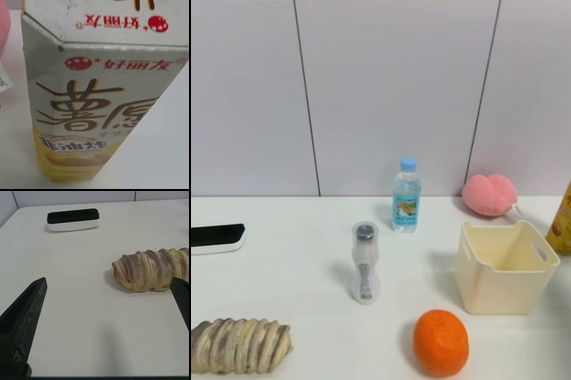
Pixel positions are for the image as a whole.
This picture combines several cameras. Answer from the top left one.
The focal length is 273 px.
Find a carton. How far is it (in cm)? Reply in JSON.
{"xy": [102, 54], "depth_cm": 7.7}
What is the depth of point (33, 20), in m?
0.07
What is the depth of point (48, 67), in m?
0.09
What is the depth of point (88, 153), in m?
0.18
